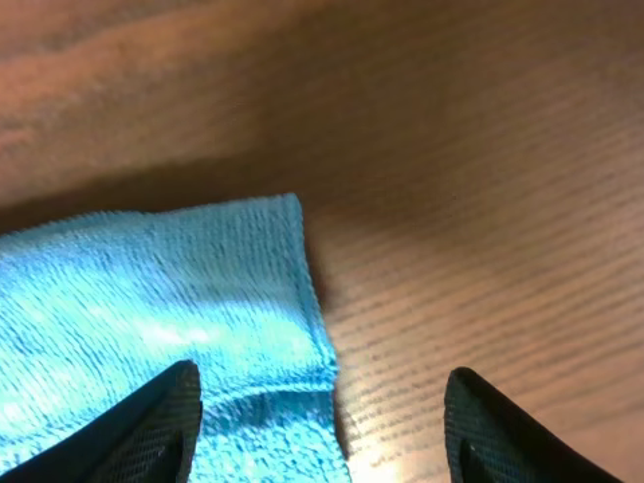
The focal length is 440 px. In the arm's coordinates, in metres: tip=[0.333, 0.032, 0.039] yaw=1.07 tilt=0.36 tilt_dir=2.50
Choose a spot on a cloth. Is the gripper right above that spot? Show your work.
Cloth: pixel (50, 313)
Where the gripper would land: (316, 350)
Error right in the image ≈ -0.075 m
Error up in the image ≈ 0.012 m
Image right, in the arm's axes = (cos(yaw), sin(yaw)) = (cos(1.07), sin(1.07)) = (0.480, 0.877)
Image up, in the arm's axes = (-sin(yaw), cos(yaw)) = (-0.877, 0.480)
Move = error right × image right + error up × image up = -0.075 × (0.480, 0.877) + 0.012 × (-0.877, 0.480) = (-0.047, -0.060) m
New position = tip + move = (0.333, 0.032) + (-0.047, -0.060) = (0.286, -0.028) m
Distance to move = √((-0.047)² + (-0.060)²) = 0.076 m
Lined up (within 0.02 m)? 0.076 ≥ 0.02, so no
